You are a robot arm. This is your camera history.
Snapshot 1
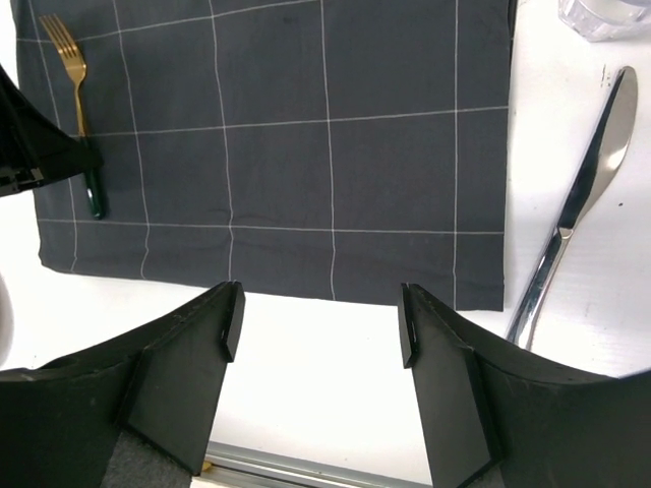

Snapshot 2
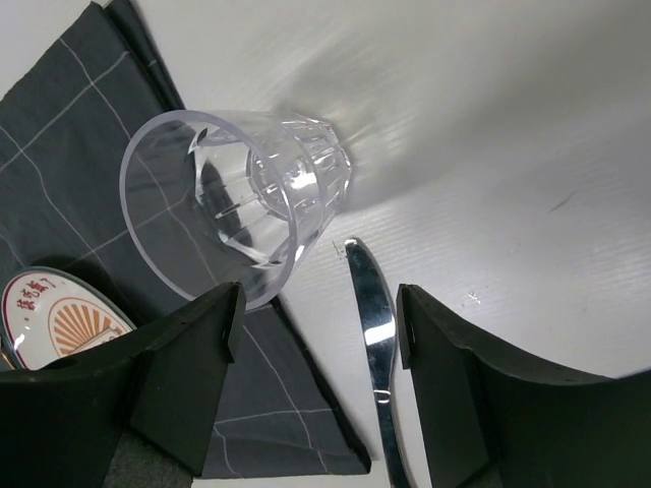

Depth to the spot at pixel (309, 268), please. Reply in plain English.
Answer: Relative to the camera, the spot at pixel (309, 268) sits at a depth of 25.5 centimeters.
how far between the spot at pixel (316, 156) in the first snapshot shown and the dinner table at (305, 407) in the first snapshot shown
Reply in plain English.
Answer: The straight-line distance between the spot at pixel (316, 156) in the first snapshot shown and the dinner table at (305, 407) in the first snapshot shown is 23.6 centimeters.
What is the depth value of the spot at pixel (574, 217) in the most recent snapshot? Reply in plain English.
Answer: The z-distance from the camera to the spot at pixel (574, 217) in the most recent snapshot is 19.0 centimeters.
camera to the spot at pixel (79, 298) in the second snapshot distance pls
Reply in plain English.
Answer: The distance between the lens and the spot at pixel (79, 298) in the second snapshot is 34.8 centimeters.
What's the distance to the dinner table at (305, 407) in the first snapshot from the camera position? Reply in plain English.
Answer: The distance from the camera to the dinner table at (305, 407) in the first snapshot is 38.3 centimeters.
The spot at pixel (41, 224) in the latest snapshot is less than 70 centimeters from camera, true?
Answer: Yep.
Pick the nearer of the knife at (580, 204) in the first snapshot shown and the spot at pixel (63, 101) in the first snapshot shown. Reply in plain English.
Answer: Looking at the knife at (580, 204) in the first snapshot shown and the spot at pixel (63, 101) in the first snapshot shown, what sits nearer the lens is the knife at (580, 204) in the first snapshot shown.
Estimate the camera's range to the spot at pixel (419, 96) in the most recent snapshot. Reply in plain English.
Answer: The camera's distance to the spot at pixel (419, 96) in the most recent snapshot comes out to 19.4 centimeters.
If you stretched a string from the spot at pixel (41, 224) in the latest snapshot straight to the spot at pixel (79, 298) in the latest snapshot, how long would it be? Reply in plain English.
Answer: Measured point to point, the spot at pixel (41, 224) in the latest snapshot and the spot at pixel (79, 298) in the latest snapshot are 7.1 centimeters apart.
